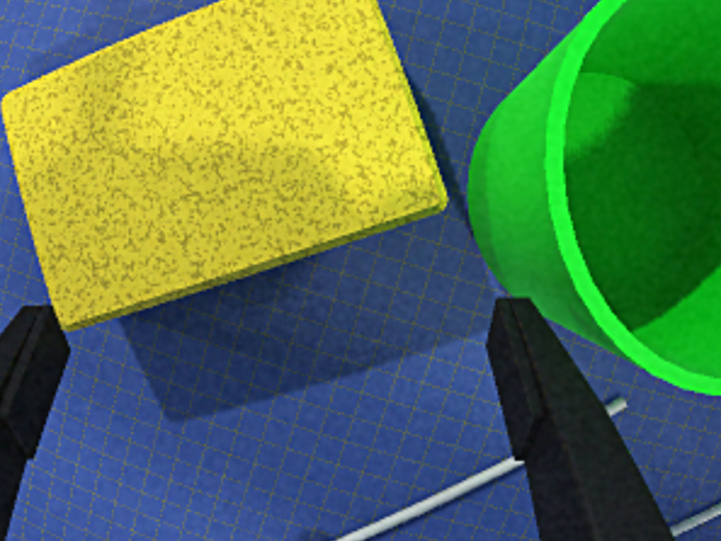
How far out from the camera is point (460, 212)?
0.182m

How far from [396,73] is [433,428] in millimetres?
105

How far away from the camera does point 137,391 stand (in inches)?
7.40

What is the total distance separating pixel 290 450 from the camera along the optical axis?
0.616ft

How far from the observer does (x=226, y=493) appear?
190 millimetres

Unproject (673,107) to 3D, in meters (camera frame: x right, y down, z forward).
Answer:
(0.096, -0.048, 0.170)

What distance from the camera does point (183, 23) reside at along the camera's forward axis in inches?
5.60

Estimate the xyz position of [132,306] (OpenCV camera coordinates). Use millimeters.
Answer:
(-56, 10, 148)

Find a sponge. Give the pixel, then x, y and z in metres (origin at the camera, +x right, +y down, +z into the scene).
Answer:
(219, 146), at (-0.033, -0.029, 0.144)

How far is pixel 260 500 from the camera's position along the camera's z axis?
189mm

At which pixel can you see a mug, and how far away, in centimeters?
(695,175), 17.5 centimeters

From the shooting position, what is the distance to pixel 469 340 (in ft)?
0.605

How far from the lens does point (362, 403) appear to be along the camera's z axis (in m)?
0.186
